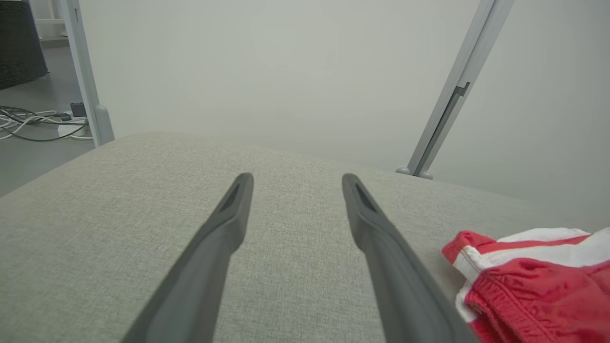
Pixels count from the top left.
Input: Which is nearest the camera out of point (209, 288) and point (490, 298)?
Output: Pretty sure it's point (209, 288).
Input: Which is farther out, point (391, 96) or point (186, 125)?
Output: Probably point (186, 125).
Input: I need to know which is nearer the camera, point (536, 77) or point (370, 325).
Output: Point (370, 325) is nearer the lens.
